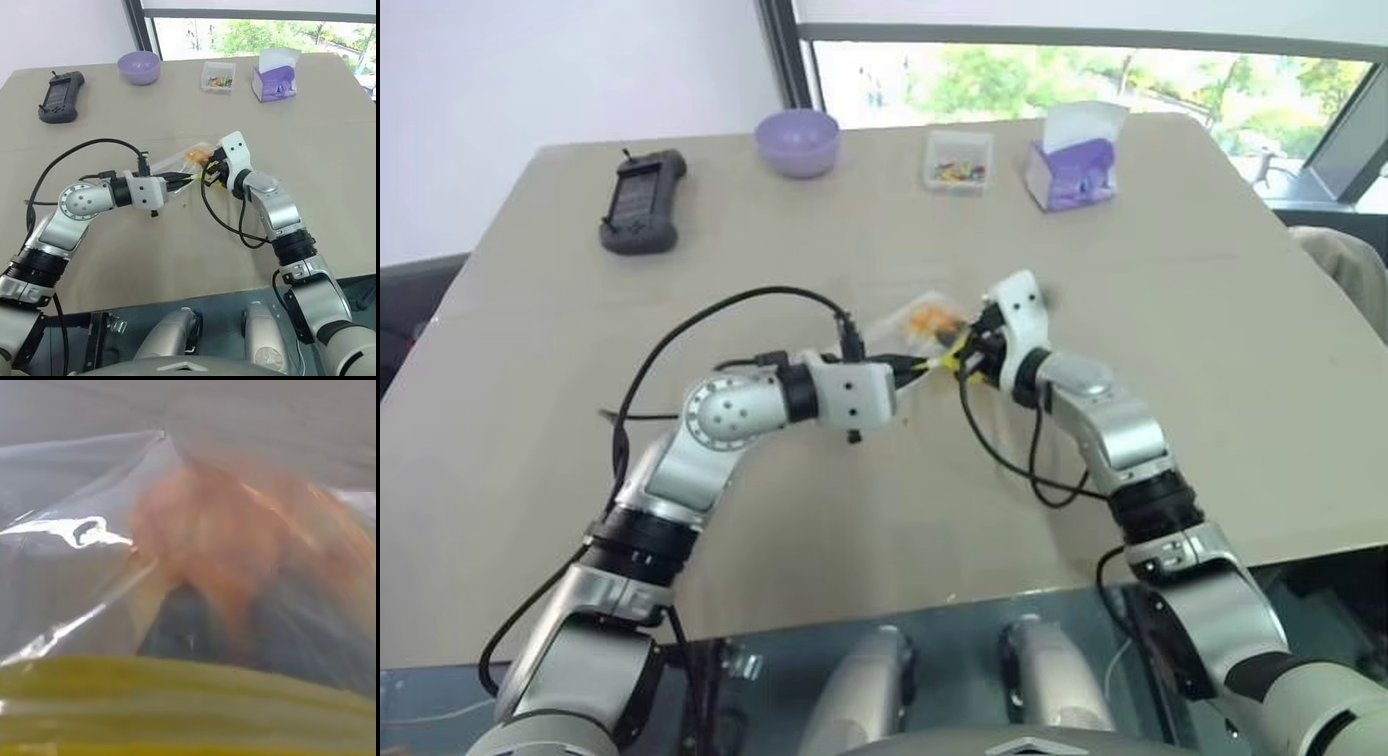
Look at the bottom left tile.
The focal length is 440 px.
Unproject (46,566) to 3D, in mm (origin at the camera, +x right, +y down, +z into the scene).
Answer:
(-57, -1, 180)

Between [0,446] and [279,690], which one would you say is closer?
[279,690]

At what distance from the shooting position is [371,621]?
141 mm

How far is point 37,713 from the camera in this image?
0.079m

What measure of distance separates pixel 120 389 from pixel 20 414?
2.58 inches

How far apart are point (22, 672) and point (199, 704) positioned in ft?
0.113

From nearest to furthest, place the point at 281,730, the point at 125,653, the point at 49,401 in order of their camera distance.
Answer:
the point at 281,730 < the point at 125,653 < the point at 49,401

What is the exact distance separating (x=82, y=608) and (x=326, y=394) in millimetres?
180

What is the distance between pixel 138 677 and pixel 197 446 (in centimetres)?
16.3

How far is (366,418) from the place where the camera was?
0.221 m

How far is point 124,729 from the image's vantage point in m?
0.078

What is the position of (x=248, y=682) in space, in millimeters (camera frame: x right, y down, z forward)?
(12, 22, 86)

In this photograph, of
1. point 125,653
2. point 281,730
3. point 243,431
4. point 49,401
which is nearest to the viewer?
point 281,730

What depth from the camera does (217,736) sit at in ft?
0.260

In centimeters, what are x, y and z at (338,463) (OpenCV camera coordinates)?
(7.0, -4.9, 20.1)

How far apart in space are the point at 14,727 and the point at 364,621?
108 mm

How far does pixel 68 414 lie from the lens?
27.0 centimetres

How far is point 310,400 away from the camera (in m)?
0.239

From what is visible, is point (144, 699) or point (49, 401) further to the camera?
point (49, 401)

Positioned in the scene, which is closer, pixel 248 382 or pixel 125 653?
pixel 125 653

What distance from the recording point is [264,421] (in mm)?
232

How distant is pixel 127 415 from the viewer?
25.8cm
